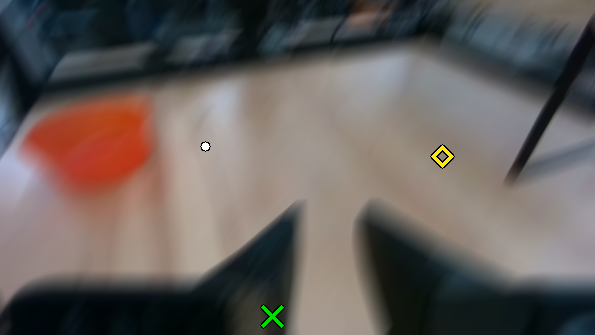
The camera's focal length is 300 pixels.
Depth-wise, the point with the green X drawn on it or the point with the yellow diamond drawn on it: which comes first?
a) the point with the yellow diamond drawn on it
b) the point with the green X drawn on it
b
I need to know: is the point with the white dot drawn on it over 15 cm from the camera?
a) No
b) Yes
b
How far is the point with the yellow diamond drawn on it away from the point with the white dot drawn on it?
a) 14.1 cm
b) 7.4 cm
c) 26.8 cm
c
